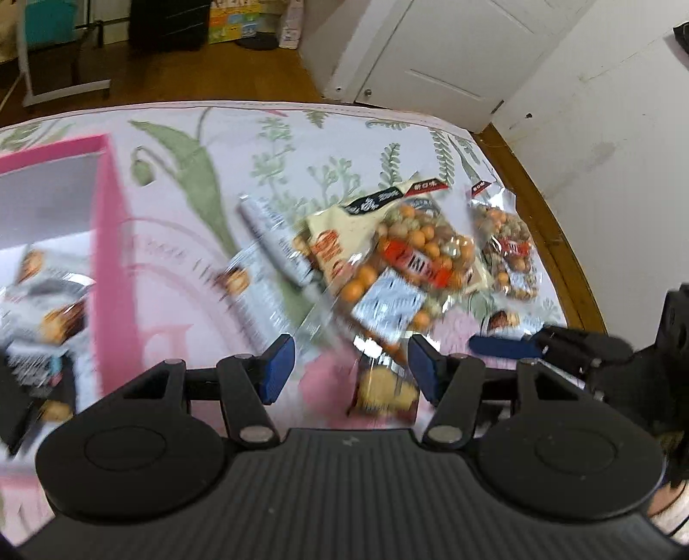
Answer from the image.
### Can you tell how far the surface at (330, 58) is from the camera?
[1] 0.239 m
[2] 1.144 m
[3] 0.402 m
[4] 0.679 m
2

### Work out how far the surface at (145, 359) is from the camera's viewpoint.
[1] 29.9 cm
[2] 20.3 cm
2

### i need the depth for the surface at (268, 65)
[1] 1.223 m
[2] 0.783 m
1

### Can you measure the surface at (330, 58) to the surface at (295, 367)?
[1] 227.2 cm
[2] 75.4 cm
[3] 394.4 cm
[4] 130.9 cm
4

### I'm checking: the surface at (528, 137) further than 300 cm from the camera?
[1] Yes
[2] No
2

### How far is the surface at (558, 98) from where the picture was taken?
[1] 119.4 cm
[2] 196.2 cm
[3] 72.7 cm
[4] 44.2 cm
1

